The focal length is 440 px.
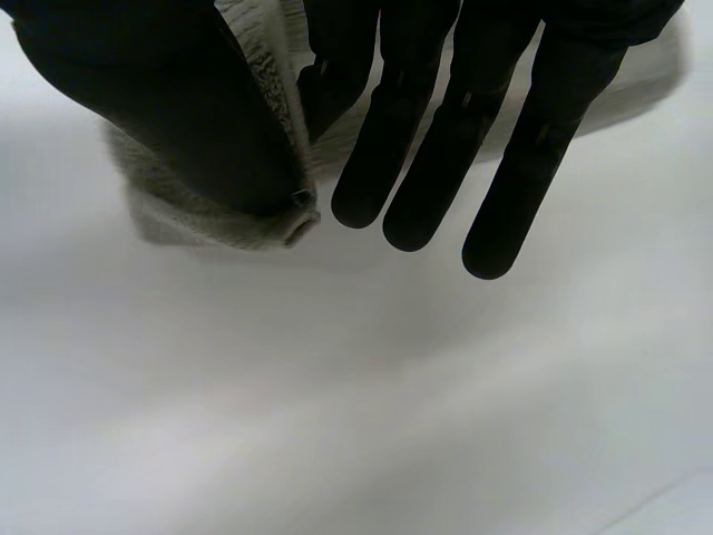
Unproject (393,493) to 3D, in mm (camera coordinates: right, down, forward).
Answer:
(22, 120, 228)

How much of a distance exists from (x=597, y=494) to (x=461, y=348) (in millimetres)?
117

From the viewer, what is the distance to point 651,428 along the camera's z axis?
247mm

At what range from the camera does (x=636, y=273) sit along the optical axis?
0.247 m

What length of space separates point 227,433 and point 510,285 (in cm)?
16.4

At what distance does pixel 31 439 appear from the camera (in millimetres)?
206

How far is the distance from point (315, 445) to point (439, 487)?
0.071 metres

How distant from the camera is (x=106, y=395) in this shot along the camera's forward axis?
21.0 cm

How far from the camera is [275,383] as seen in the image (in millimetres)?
219

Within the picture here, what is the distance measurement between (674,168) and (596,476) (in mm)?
182

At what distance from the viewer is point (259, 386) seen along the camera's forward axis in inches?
8.58

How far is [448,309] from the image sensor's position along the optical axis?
230mm

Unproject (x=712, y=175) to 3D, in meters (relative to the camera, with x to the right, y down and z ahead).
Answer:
(0.211, -0.052, 0.255)

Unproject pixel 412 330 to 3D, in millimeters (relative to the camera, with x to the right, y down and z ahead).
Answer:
(31, 34, 227)

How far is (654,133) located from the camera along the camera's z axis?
0.827ft

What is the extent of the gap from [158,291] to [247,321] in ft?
0.148

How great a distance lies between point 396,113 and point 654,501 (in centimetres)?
26.8

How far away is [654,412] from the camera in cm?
24.8
